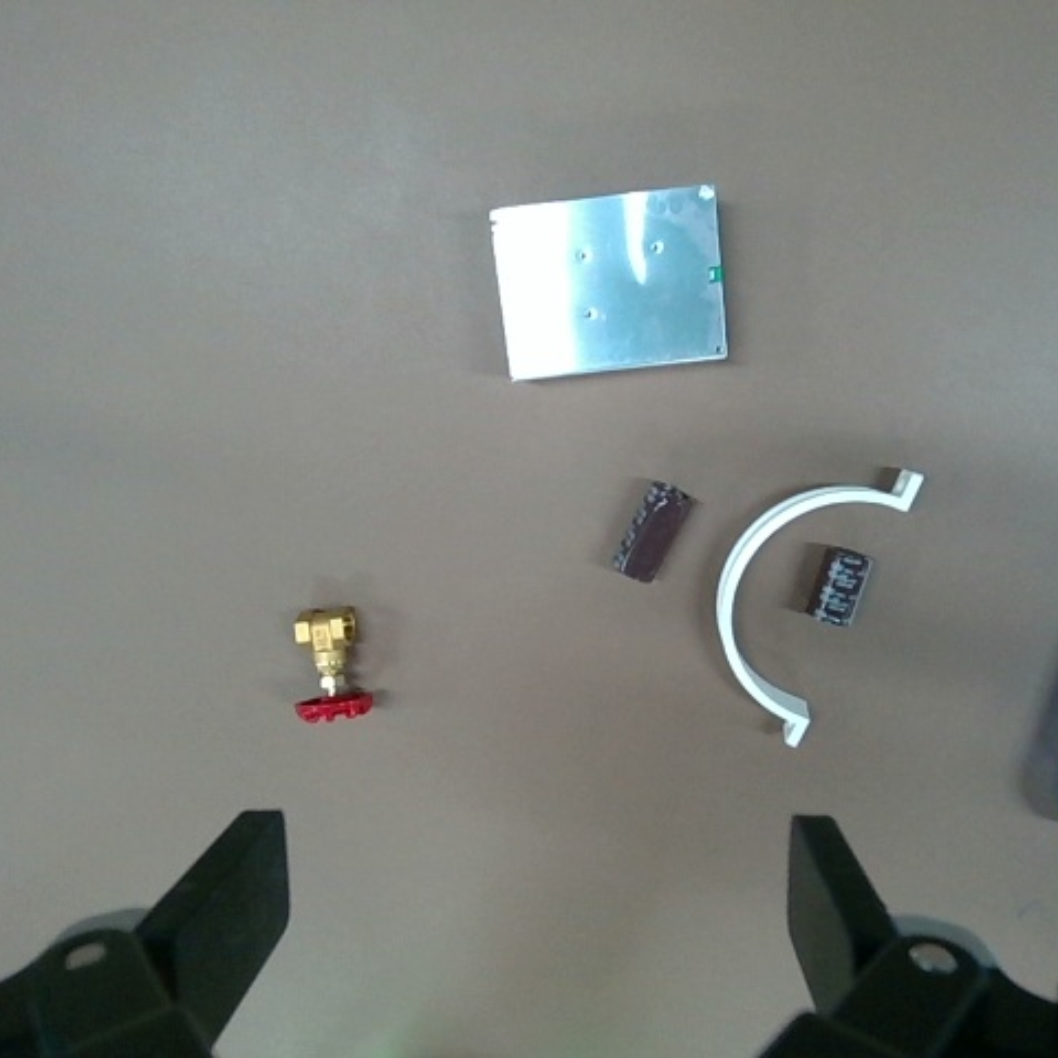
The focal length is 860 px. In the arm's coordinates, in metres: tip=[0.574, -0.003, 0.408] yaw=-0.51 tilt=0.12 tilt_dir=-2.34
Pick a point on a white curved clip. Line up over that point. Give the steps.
White curved clip: pixel (783, 704)
Going straight down, the gripper lands at: (594, 507)
Gap right in the image ≈ 0.126 m
Gap up in the image ≈ -0.135 m
Image right, in the arm's axes = (cos(yaw), sin(yaw)) = (cos(-0.51), sin(-0.51)) = (0.873, -0.488)
Image up, in the arm's axes = (-sin(yaw), cos(yaw)) = (0.488, 0.873)
Move = gap right * image right + gap up * image up = 0.126 * (0.873, -0.488) + (-0.135) * (0.488, 0.873) = (0.044, -0.179) m
Goal = tip + move = (0.574, -0.003) + (0.044, -0.179) = (0.618, -0.182) m
Distance to move = sqrt(0.044^2 + (-0.179)^2) = 0.184 m
Already lined up (within 0.02 m)? 0.184 >= 0.02, so no
